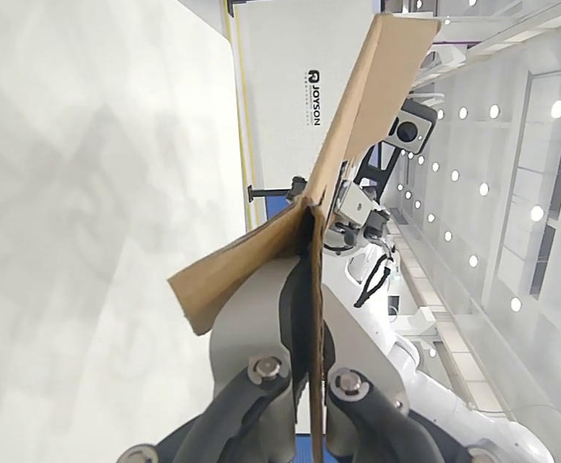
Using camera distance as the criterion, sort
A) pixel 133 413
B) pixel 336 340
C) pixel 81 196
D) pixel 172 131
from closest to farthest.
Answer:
pixel 336 340 → pixel 81 196 → pixel 133 413 → pixel 172 131

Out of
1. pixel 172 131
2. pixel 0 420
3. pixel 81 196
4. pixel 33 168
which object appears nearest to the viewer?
pixel 0 420

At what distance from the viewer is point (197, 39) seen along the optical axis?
0.491 metres

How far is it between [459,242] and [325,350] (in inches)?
268.25

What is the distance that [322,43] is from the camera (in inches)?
111.22

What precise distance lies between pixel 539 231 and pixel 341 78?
3537mm

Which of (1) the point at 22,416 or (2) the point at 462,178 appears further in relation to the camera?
(2) the point at 462,178

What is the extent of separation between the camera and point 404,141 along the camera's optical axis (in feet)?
1.051

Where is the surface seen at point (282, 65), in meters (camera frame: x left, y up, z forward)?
(-0.023, 1.256, 2.914)

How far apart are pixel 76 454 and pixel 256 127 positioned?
3.007m

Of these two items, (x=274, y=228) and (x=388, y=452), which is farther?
(x=274, y=228)

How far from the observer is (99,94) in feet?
0.930

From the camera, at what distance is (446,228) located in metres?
6.594

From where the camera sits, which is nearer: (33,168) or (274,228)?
(274,228)

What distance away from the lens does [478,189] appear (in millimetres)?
5706

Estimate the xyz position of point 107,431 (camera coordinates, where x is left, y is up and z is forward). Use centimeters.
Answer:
(13.4, -15.2, 25.7)

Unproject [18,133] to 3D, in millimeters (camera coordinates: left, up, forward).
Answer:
(141, 53, 205)

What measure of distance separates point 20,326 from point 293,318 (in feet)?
0.557

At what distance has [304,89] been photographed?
9.584ft

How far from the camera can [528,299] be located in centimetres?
442.2

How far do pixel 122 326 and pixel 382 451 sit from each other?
0.274 meters

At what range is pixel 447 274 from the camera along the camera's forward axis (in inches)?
250.38

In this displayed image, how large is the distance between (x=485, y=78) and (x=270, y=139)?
14.952ft
